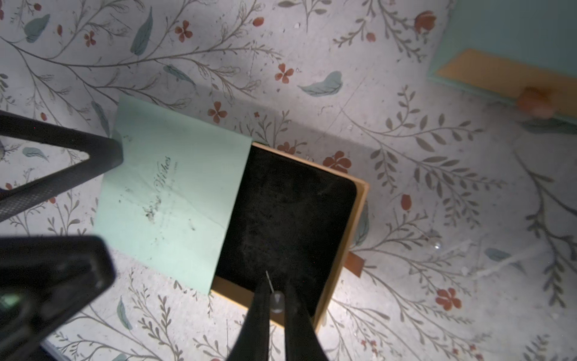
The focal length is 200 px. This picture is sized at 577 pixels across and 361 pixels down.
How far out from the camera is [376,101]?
0.424 feet

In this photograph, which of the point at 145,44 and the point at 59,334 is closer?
the point at 145,44

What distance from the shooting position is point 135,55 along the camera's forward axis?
0.525ft

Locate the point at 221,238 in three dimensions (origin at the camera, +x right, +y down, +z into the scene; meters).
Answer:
(-0.032, 0.032, 0.113)

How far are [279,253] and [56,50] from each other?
0.813ft

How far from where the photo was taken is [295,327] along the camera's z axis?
66 millimetres

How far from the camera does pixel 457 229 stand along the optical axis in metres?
0.125

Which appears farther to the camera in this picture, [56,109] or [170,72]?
[56,109]

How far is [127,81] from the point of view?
0.163 metres

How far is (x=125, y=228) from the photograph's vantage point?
4.84 inches

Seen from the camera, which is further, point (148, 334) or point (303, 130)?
point (148, 334)

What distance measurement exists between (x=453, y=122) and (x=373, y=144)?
0.046 metres

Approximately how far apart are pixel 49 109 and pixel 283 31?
0.216m

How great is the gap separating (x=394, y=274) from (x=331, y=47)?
145mm

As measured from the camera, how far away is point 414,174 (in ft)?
0.418

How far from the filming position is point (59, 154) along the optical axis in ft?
0.592

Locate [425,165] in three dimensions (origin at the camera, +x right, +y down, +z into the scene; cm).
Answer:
(9.1, -0.7, 12.6)

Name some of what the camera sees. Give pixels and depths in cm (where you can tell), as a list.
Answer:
- drawer (290, 203): 12.3 cm
- earring (277, 303)
- sleeve (169, 200): 11.7 cm
